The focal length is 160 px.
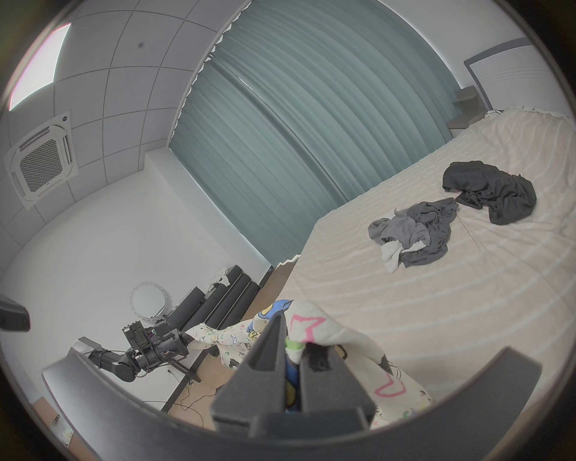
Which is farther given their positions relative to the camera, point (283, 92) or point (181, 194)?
point (181, 194)

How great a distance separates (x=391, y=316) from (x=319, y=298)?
33.9 centimetres

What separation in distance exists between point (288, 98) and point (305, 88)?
20.1 centimetres

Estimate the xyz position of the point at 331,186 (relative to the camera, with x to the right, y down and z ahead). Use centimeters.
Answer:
(46.5, -47.2, 158.0)

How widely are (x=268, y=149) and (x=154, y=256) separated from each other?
207.7 centimetres

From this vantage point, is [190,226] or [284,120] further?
[190,226]

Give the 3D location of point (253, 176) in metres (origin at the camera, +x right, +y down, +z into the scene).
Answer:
(-0.430, -0.690, 1.874)

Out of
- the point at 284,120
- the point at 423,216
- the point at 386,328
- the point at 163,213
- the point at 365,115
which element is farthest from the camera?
the point at 163,213

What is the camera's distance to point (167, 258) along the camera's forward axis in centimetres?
184.7

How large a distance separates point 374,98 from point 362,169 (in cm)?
67.8

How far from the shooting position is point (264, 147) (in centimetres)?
162.4

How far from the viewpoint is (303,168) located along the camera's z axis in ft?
5.254

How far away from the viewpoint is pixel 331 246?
963 millimetres

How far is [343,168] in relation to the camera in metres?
1.447

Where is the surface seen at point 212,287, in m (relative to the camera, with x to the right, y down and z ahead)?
(-1.064, 0.802, 1.993)

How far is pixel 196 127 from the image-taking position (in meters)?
1.771

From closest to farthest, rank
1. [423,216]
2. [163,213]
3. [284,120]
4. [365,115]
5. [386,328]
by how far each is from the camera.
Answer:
[386,328]
[423,216]
[365,115]
[284,120]
[163,213]

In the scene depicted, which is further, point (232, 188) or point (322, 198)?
point (232, 188)

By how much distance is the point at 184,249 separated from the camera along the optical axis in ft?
6.759

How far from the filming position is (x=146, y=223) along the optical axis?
1.793 metres

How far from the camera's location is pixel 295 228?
2066mm

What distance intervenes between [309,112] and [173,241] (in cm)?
241.5

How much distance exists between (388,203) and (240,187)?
1.797 m
